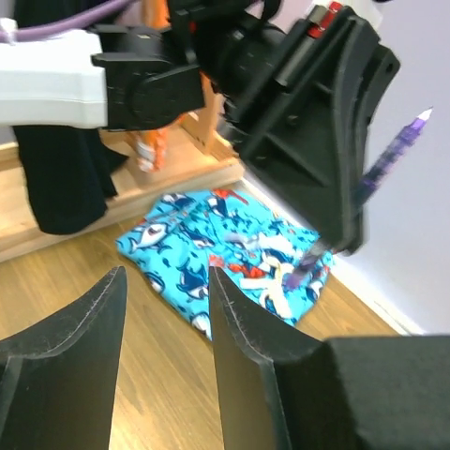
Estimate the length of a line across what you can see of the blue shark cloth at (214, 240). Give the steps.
Physical size ≈ 30.6 cm
Edges: (168, 194), (296, 322)
Apparent size = √((296 - 168)² + (322 - 194)²) = 181 px
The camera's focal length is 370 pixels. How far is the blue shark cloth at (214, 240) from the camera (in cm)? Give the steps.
Depth = focal length × physical size / apparent size = 370 × 30.6 / 181 = 62.6 cm
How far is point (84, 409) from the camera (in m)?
0.084
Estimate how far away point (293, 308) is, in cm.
53.5
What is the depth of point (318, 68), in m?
0.206
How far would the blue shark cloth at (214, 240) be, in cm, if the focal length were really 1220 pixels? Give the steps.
Depth = focal length × physical size / apparent size = 1220 × 30.6 / 181 = 206.3 cm
